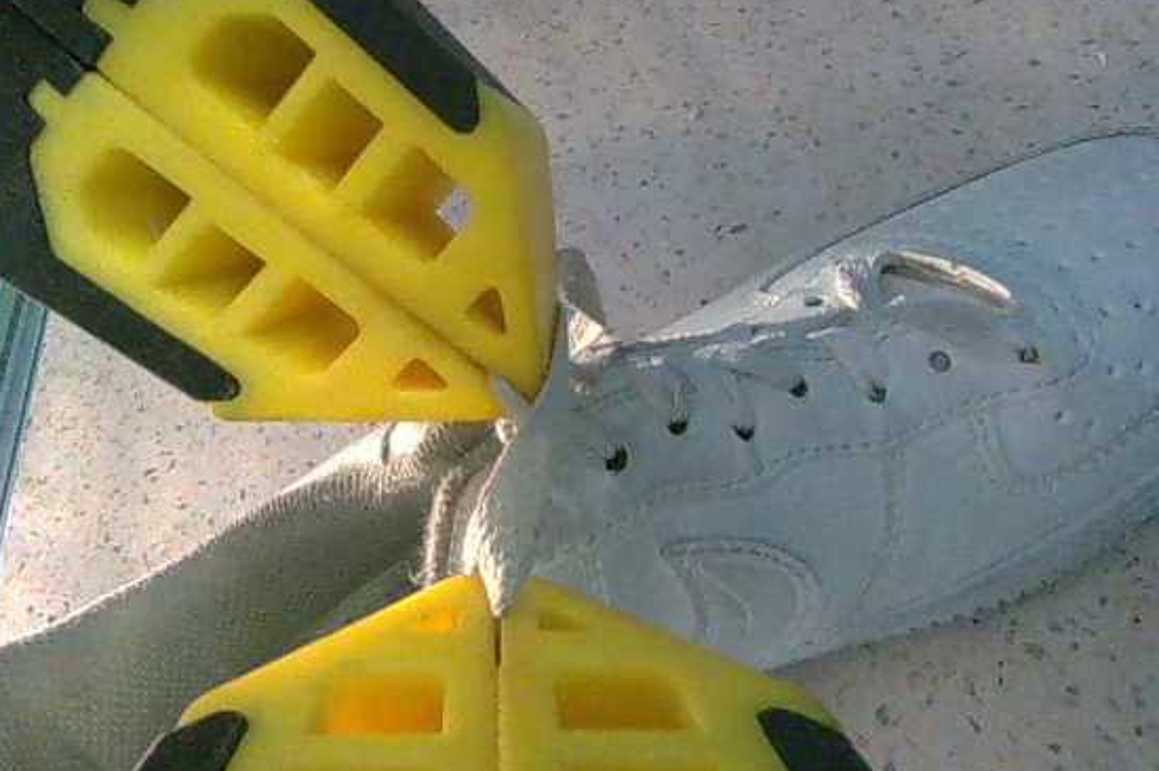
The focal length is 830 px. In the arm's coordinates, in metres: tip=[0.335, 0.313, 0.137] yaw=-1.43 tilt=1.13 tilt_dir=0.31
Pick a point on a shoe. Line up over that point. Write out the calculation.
Shoe: at (902, 428)
Spot straight below the gripper: (500, 622)
Offset right in the picture ≈ 0.056 m
Offset up in the picture ≈ 0.041 m
Picture right, in the arm's axes = (cos(yaw), sin(yaw)) = (cos(-1.43), sin(-1.43)) = (0.140, -0.990)
Picture up, in the arm's axes = (-sin(yaw), cos(yaw)) = (0.990, 0.140)
Move = offset right · picture right + offset up · picture up = 0.056 · (0.140, -0.990) + 0.041 · (0.990, 0.140) = (0.048, -0.050) m
Target = tip + move = (0.335, 0.313) + (0.048, -0.050) = (0.383, 0.263) m
Length of the move = √(0.048² + (-0.050)²) = 0.069 m
Lined up before the move (within 0.02 m)? 0.069 ≥ 0.02, so no
